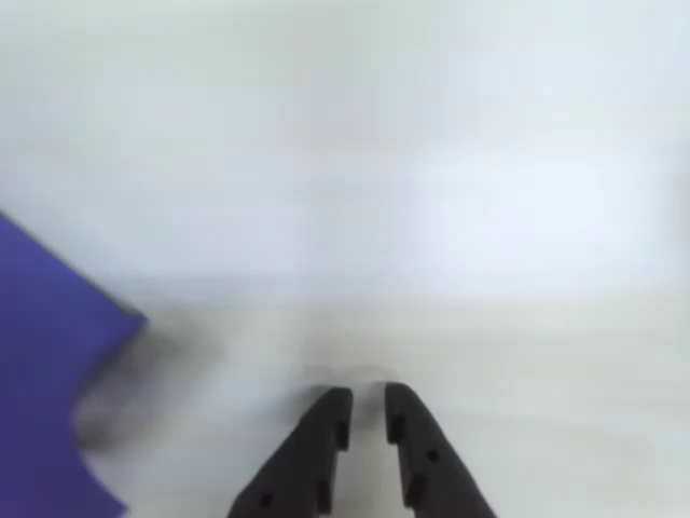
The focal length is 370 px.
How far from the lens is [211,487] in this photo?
12.3 cm
